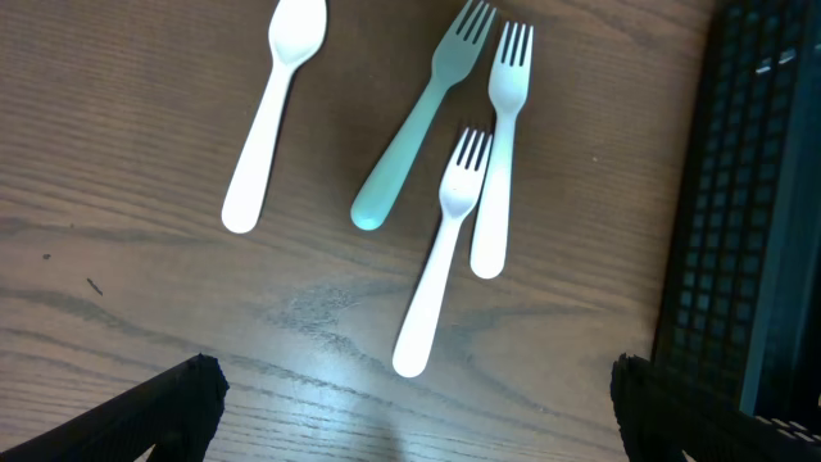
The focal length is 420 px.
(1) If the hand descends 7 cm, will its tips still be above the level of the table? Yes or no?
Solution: Yes
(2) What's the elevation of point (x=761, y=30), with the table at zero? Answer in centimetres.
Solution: Its height is 5.1 cm.
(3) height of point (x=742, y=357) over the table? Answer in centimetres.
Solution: Its height is 7.8 cm.
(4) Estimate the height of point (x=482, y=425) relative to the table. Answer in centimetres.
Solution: It's 0.0 cm up.
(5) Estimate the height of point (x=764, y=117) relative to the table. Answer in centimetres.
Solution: It's 6.5 cm up.
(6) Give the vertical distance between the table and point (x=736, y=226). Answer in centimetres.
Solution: Its height is 6.0 cm.
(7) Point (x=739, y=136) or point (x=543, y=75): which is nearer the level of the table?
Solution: It's point (x=543, y=75).
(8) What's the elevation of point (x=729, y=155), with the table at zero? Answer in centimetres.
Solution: Its height is 4.5 cm.
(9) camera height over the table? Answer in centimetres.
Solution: It's 26.8 cm up.
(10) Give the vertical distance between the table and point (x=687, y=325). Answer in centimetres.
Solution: Its height is 3.2 cm.
